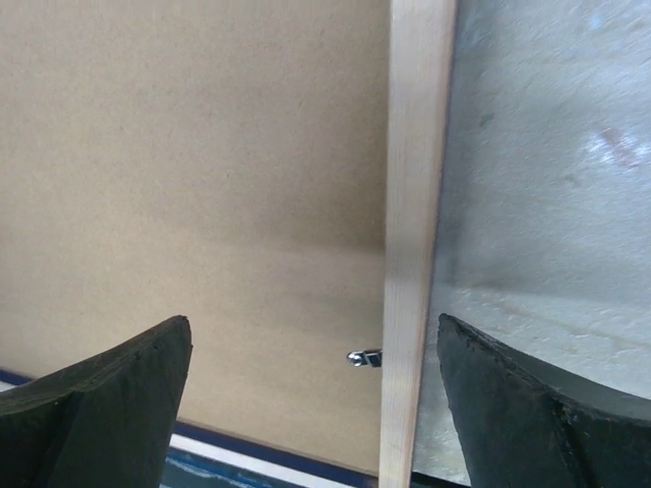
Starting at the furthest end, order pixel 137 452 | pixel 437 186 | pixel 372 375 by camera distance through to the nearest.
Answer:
pixel 372 375, pixel 437 186, pixel 137 452

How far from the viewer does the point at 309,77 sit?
5.42 inches

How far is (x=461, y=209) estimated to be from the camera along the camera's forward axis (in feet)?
0.480

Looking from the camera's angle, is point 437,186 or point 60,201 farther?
point 60,201

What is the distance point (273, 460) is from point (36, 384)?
8.28 inches

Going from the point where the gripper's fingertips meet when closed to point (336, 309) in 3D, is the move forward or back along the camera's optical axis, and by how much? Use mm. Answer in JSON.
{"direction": "forward", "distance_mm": 40}

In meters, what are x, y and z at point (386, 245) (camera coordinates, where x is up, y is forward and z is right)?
(-0.001, 0.150, 0.020)

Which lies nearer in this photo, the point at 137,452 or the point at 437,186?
the point at 137,452

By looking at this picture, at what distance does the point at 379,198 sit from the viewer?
0.153 m

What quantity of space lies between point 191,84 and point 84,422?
0.372 feet

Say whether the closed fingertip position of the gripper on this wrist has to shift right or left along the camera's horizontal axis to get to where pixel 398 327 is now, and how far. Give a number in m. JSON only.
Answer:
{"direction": "right", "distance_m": 0.032}

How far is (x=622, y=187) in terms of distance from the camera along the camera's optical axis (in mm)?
128

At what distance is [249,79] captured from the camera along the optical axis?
0.144 m

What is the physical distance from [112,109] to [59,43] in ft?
0.091

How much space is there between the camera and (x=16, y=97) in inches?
7.03

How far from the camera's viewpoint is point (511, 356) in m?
0.102

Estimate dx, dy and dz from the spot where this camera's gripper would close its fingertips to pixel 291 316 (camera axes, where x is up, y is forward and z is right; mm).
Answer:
(-5, 51, -11)

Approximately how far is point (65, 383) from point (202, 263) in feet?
0.377

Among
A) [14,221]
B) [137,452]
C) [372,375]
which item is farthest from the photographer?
[14,221]

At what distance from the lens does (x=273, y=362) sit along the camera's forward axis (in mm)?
221

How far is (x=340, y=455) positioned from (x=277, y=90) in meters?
0.204

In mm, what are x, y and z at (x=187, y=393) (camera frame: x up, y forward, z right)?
(-91, 264, -84)

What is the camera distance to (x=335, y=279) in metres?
0.179

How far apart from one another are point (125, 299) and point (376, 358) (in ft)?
0.445

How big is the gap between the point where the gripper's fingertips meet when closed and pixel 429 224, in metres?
0.051

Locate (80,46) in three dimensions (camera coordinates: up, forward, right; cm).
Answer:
(7.1, 15.6, -8.8)
